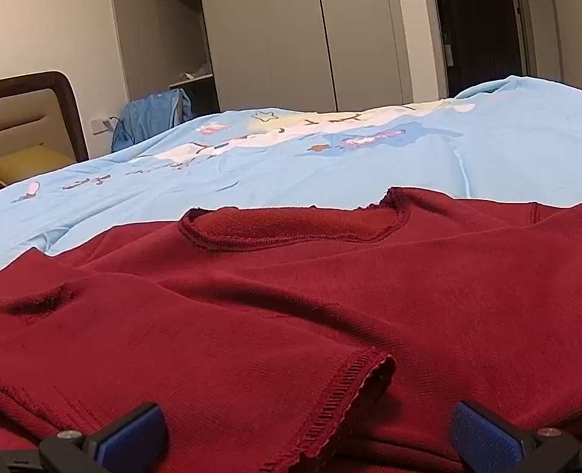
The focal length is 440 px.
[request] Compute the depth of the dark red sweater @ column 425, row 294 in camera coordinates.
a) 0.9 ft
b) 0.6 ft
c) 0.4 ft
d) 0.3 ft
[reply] b
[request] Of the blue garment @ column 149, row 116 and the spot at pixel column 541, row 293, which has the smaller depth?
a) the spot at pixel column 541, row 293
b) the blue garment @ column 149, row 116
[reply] a
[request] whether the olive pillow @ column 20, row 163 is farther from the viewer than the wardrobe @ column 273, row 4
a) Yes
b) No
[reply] b
